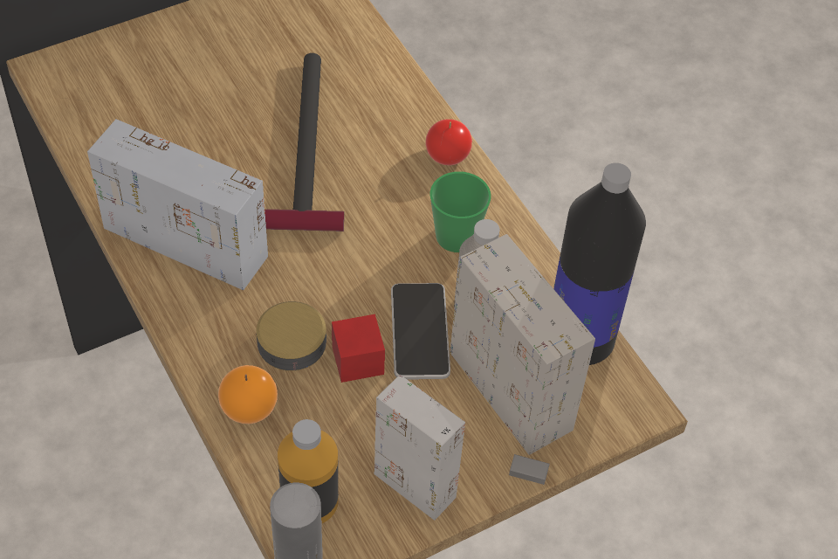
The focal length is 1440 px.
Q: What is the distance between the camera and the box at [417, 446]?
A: 1.55 metres
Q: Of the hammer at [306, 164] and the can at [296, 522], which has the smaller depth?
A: the can
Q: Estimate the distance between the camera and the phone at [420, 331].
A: 1.79 metres
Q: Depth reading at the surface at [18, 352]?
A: 2.65 metres
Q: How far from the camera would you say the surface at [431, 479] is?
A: 1.58 metres
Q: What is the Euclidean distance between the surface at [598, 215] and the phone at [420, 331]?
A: 0.32 metres
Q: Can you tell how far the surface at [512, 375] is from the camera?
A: 1.64 metres
